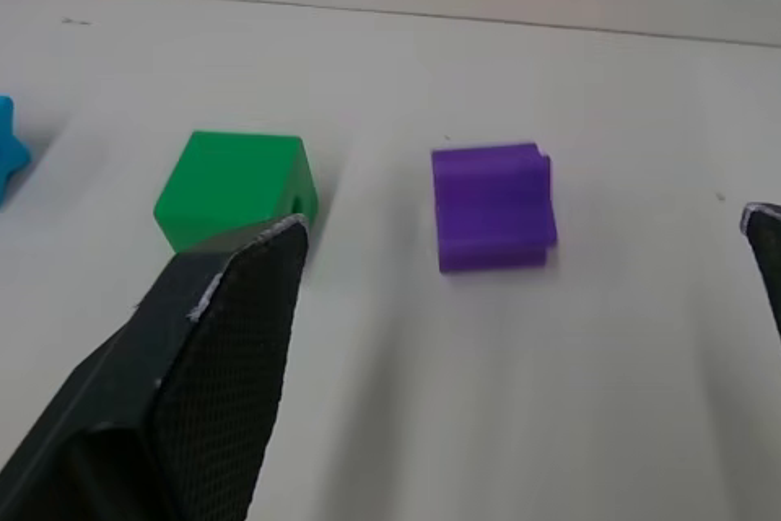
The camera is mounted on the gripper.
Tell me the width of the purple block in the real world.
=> 0.030 metres
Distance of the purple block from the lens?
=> 0.164 metres
